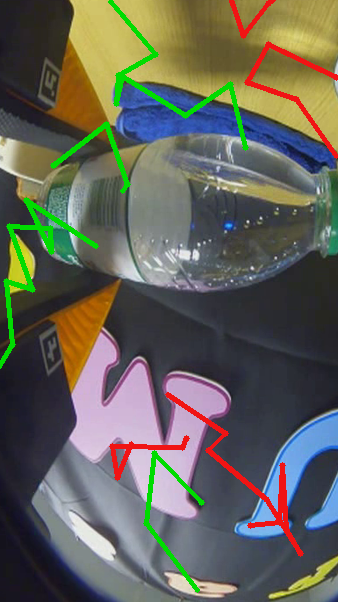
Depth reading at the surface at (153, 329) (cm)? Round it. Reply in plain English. Approximately 42 cm.
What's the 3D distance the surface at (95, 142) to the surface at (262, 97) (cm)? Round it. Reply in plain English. Roughly 18 cm.
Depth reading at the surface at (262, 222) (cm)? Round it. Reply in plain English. About 8 cm.
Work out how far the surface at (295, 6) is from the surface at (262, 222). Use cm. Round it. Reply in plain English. About 13 cm.
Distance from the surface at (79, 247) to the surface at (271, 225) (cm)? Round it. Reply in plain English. Roughly 10 cm in a straight line.
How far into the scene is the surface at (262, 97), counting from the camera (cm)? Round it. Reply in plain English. Looks like 17 cm.
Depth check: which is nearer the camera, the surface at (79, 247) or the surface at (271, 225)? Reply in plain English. The surface at (271, 225) is nearer.
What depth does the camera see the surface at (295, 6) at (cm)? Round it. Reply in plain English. Somewhere near 5 cm.
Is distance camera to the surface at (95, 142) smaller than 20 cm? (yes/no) yes
